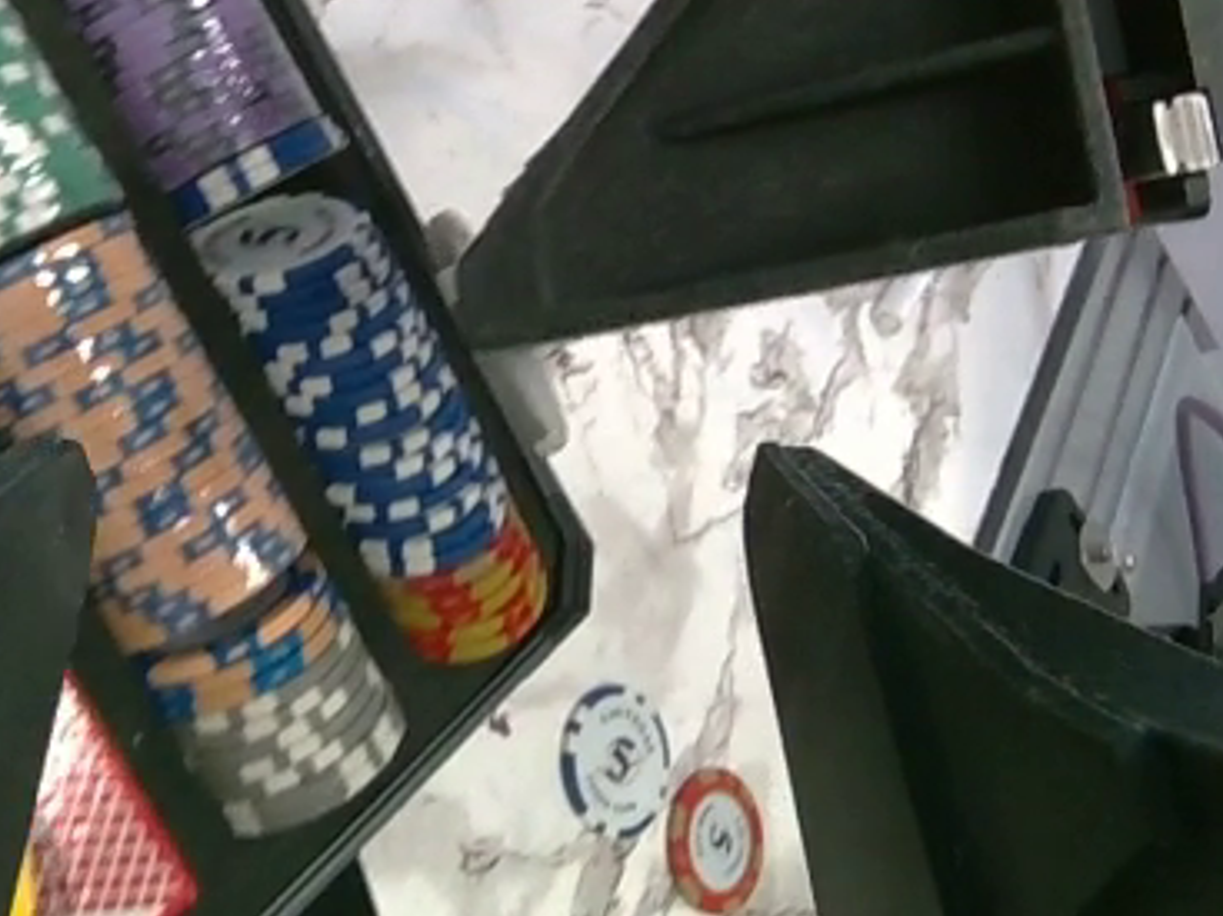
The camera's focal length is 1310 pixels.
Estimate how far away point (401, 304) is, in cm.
26.4
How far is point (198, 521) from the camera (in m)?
0.216
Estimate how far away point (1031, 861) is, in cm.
7.4
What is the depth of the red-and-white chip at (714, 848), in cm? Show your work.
Actual span ≈ 3.9 cm
Edge pixels: (714, 771), (714, 914)
Apparent span = 914 − 771 = 143 px
Depth = focal length × actual span / apparent span = 1310 × 3.9 / 143 = 35.7 cm
